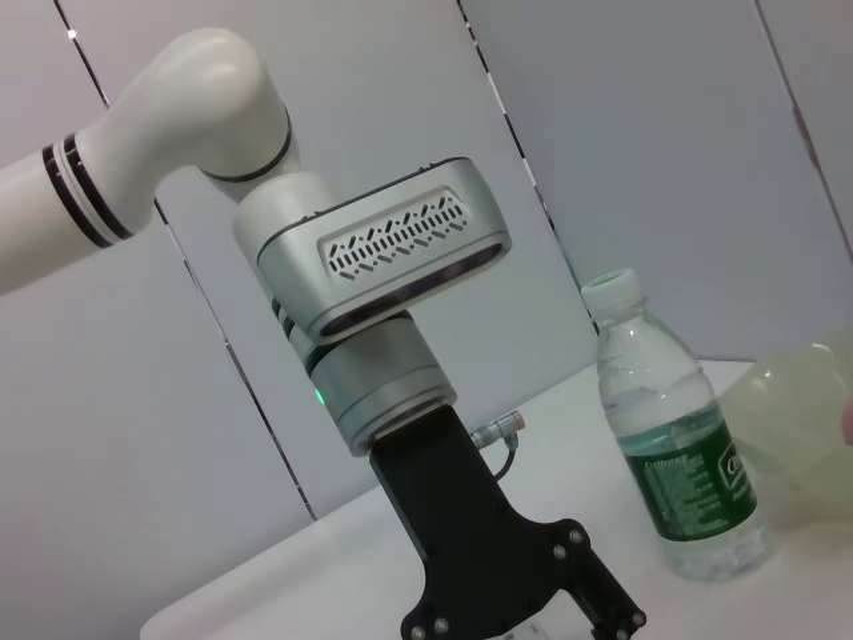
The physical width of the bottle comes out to fifty-eight millimetres.
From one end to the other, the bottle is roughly one hundred eighty-one millimetres.
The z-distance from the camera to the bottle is four hundred thirty-five millimetres.
